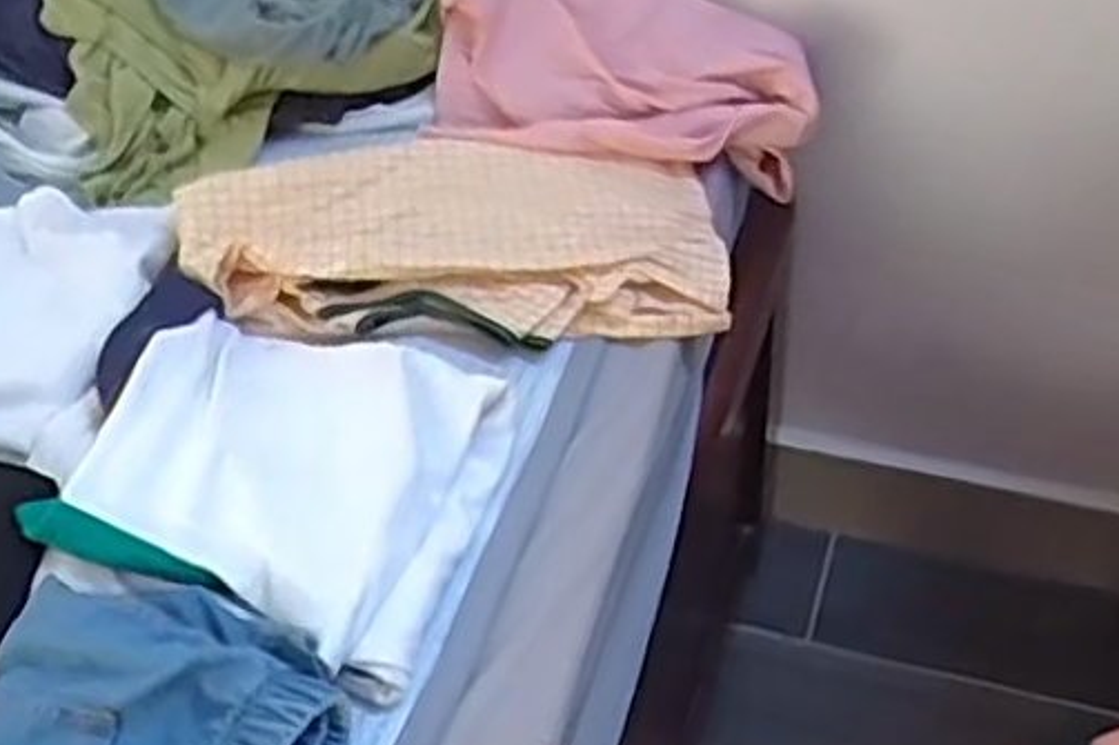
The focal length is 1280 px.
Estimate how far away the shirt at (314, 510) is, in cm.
61.9
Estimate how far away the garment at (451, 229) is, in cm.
76.4
